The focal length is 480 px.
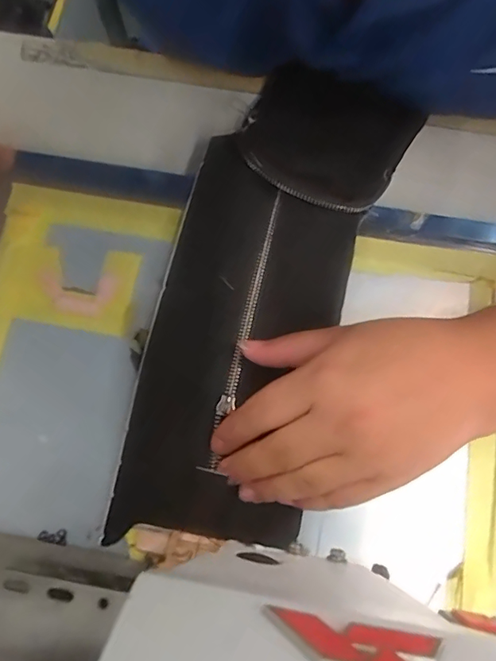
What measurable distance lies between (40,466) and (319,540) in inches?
6.97

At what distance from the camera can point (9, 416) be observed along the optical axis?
0.309 m

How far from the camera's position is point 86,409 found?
12.15 inches

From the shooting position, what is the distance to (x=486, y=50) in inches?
10.19

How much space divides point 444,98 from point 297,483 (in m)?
0.262

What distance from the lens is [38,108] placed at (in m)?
0.387

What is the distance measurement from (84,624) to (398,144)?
0.366 meters

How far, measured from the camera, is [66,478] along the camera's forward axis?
0.297 meters

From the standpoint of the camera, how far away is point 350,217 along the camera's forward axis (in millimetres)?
329

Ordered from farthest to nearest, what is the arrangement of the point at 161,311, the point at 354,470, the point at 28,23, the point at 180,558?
1. the point at 28,23
2. the point at 161,311
3. the point at 180,558
4. the point at 354,470

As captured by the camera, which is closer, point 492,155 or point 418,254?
point 418,254

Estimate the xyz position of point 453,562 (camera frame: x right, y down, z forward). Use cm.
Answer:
(12.3, 14.0, 29.0)

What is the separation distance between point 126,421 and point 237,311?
9.9 cm

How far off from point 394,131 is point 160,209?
0.572 ft

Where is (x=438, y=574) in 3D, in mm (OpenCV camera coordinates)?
(114, 146, 289)

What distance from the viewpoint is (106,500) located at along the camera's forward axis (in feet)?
0.965

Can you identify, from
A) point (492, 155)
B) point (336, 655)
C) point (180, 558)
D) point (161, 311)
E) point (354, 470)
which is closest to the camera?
point (336, 655)

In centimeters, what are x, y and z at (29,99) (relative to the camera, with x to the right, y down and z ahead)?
(-17.6, -18.6, 38.9)

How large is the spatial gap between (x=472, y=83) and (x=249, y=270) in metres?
0.174

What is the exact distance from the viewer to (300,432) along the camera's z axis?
0.834 feet

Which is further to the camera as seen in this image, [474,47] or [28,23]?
[28,23]

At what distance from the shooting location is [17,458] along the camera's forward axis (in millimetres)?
302

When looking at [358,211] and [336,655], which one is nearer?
[336,655]
